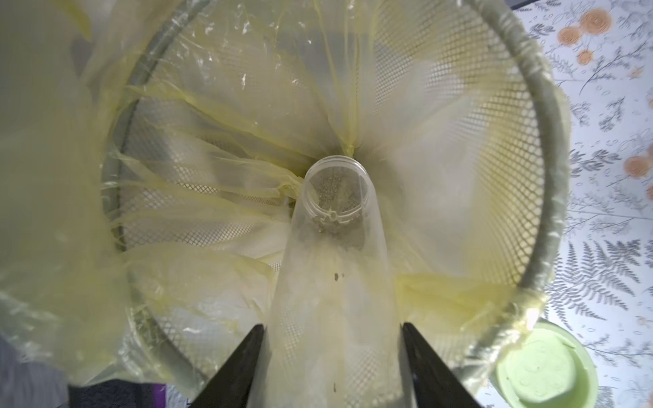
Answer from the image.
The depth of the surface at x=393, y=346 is 9.0 cm.
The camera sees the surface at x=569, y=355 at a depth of 19.9 cm.
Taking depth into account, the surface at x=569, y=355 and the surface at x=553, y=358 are 1.4 cm apart.
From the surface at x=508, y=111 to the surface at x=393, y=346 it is 12.1 cm.
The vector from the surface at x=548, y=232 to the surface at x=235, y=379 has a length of 13.2 cm.
